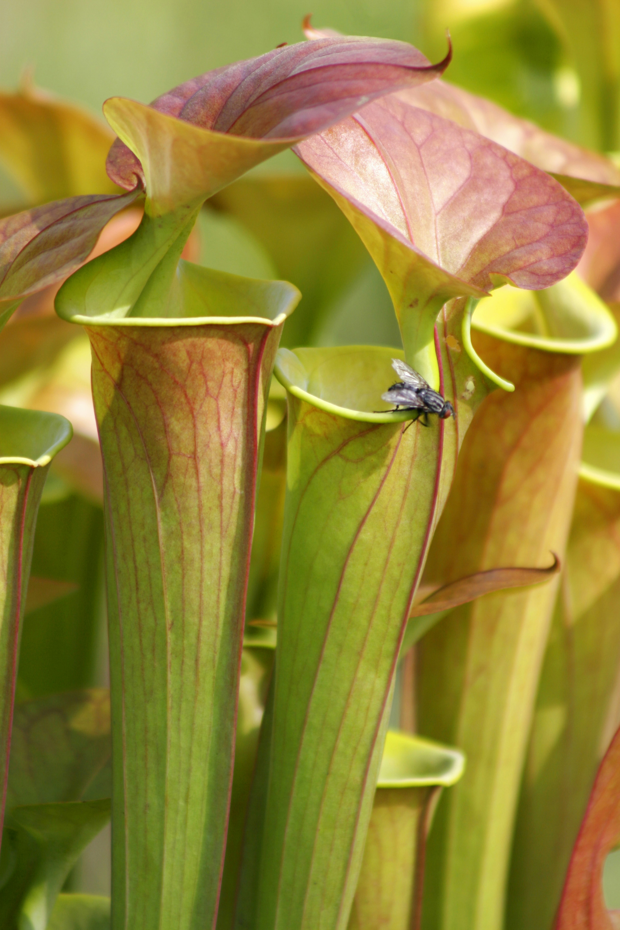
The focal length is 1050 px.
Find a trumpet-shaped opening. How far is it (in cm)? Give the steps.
Position in the image: (180, 301)
Edges: (56, 303), (299, 298)
Size in pixels = √((299 − 56)² + (303 − 298)²) = 243 px
Physical size ≈ 3.6 cm
Distance = focal length × physical size / size in pixels = 1050 × 3.6 / 243 = 15.6 cm
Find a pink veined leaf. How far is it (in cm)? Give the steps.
Position in the image: (285, 92)
Edges: (112, 145), (450, 50)
Size in pixels = √((450 − 112)² + (145 − 50)²) = 351 px
Physical size ≈ 4.3 cm
Distance = focal length × physical size / size in pixels = 1050 × 4.3 / 351 = 12.9 cm
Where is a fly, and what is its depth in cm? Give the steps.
Position in the image: (415, 394)
Edges: (392, 367), (455, 416)
Size in pixels = √((455 − 392)² + (416 − 367)²) = 80 px
Physical size ≈ 1.0 cm
Distance = focal length × physical size / size in pixels = 1050 × 1.0 / 80 = 13.1 cm
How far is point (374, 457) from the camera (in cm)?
14.6
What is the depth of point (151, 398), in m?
0.142
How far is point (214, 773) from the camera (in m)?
0.151
